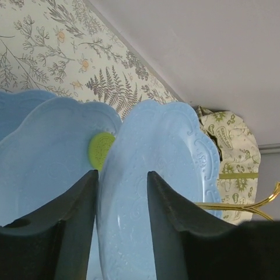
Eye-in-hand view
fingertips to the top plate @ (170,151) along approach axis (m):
0.038
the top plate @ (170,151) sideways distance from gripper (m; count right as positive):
+0.036
